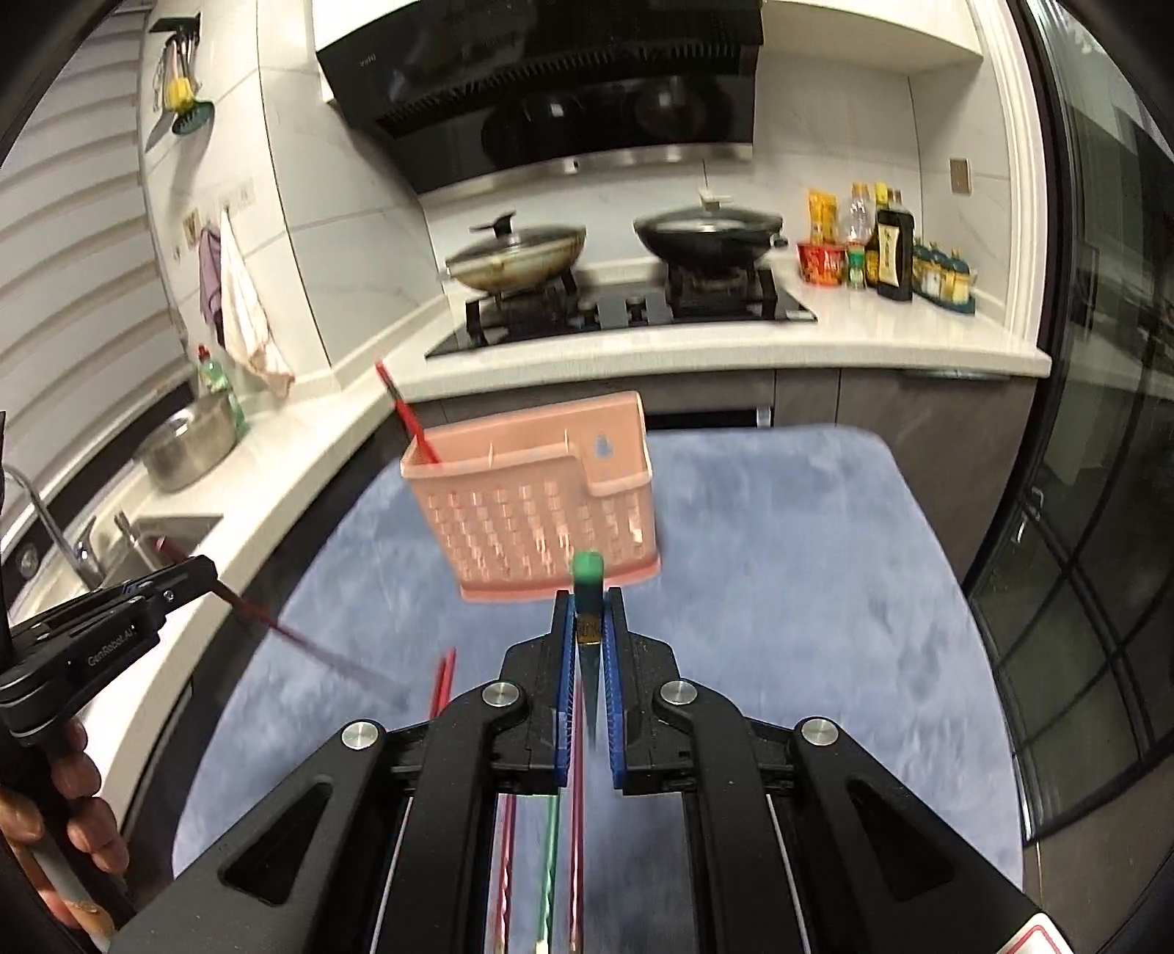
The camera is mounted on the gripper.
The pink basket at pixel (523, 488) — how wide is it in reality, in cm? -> 17.9 cm
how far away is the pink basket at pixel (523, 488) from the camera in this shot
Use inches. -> 12.8 in
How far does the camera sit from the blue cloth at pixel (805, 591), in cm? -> 35.0 cm
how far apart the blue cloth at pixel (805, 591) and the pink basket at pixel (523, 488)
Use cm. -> 24.7 cm
